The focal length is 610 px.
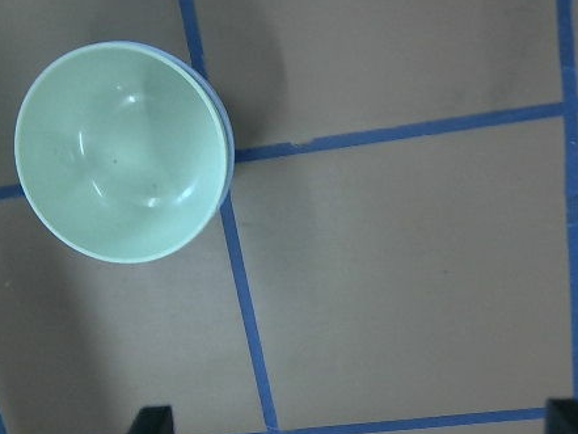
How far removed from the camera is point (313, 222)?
0.446 metres

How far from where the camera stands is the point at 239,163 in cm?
44.0

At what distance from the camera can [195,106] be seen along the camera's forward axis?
41.2 centimetres

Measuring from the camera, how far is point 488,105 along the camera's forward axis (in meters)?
0.403

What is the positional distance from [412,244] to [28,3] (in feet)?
1.042

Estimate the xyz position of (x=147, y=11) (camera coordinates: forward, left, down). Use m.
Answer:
(0.413, 0.096, -0.140)

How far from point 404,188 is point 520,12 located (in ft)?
0.452

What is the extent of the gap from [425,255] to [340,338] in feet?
0.311

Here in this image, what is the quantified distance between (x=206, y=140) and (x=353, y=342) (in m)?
0.192

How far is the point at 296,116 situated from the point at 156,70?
98 mm

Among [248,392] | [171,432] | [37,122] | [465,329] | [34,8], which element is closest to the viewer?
[171,432]

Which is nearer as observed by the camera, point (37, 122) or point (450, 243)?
point (37, 122)

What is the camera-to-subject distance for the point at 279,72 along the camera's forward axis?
0.414 meters

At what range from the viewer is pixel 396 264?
0.449 meters

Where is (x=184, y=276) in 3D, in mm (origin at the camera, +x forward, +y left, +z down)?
(475, 81, 45)

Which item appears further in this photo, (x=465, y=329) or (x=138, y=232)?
(x=465, y=329)

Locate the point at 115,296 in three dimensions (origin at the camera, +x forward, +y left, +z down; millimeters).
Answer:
(488, 136, 63)

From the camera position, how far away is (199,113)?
41.3cm

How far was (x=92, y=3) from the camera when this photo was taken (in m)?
0.416

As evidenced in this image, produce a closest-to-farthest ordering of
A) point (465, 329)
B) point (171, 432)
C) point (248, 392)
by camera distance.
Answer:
point (171, 432)
point (465, 329)
point (248, 392)

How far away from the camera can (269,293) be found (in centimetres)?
46.9

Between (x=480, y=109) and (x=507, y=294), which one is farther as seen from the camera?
(x=507, y=294)

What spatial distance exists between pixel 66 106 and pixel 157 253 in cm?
11.6
